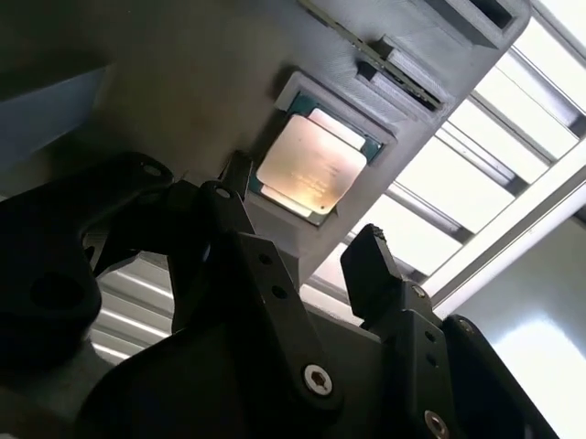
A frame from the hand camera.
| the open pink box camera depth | Not in view |
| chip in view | Yes |
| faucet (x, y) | Not in view |
